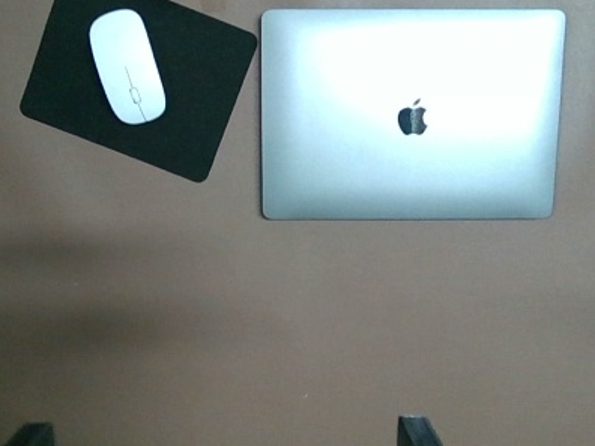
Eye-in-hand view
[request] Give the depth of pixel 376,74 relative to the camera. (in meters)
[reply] 0.588 m.
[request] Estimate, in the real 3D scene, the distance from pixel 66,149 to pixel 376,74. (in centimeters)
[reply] 32.8 cm.
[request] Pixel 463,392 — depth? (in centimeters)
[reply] 65.6 cm.
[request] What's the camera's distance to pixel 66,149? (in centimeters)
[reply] 59.4 cm.
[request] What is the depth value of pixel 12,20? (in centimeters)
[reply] 56.9 cm.
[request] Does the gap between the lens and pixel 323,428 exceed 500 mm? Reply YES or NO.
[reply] YES.
